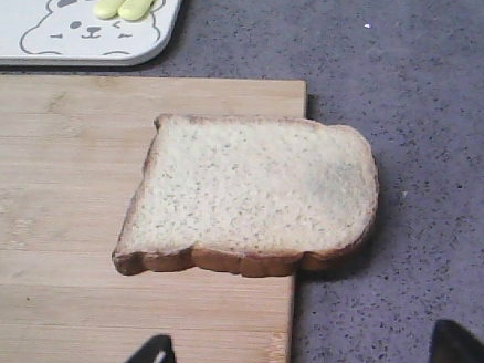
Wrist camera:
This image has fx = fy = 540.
How wide is the bread, so I know how far to open the claw, in centimetres? A rough figure will do. That'd be about 14 centimetres.
Estimate depth: the cutting board at [46, 149]. (in centimetres) A rough figure will do. Looks like 36 centimetres.
